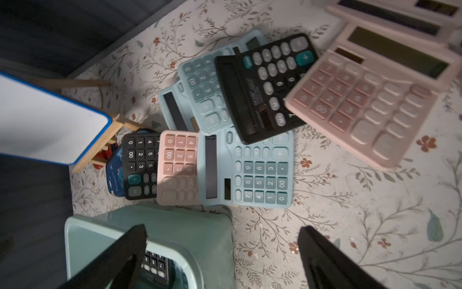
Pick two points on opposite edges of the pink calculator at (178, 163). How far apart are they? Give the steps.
Actual size ≈ 11.8 cm
Edge pixels: (178, 130), (178, 205)
Size in the image = 205 − 130 = 75 px
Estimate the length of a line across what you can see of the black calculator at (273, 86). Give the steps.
Actual size ≈ 11.9 cm
Edge pixels: (262, 46), (286, 131)
Size in the image = √((286 − 262)² + (131 − 46)²) = 88 px
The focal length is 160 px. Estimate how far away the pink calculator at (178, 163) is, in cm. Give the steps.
Depth = focal length × actual size / size in the image = 160 × 11.8 / 75 = 25.2 cm
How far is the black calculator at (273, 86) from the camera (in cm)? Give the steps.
Depth = focal length × actual size / size in the image = 160 × 11.9 / 88 = 21.6 cm
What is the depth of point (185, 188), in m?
0.277
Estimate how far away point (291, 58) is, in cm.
22.9
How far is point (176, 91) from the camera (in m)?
0.319
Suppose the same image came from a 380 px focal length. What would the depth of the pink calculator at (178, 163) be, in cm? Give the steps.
Depth = focal length × actual size / size in the image = 380 × 11.8 / 75 = 59.8 cm
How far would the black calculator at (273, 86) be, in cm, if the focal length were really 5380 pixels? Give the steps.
Depth = focal length × actual size / size in the image = 5380 × 11.9 / 88 = 727.5 cm
